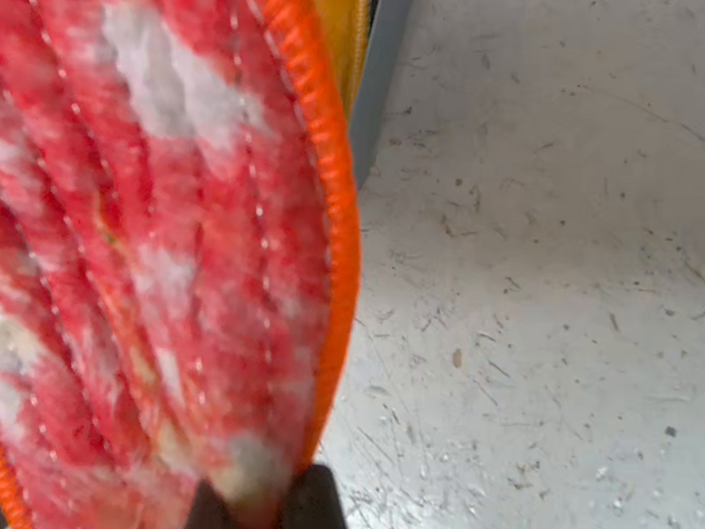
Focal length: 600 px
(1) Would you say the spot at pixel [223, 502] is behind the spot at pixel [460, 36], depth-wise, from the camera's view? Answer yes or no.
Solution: No
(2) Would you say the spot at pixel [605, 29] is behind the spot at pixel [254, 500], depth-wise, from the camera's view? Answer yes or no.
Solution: Yes
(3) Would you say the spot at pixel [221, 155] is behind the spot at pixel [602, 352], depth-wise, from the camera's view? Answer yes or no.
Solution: No
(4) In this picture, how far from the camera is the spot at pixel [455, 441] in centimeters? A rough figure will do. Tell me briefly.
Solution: 24 centimeters, roughly.
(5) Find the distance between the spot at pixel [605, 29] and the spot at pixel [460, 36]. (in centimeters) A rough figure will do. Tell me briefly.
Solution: Around 5 centimeters, point to point.
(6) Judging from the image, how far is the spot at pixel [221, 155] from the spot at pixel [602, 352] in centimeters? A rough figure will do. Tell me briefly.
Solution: roughly 19 centimeters
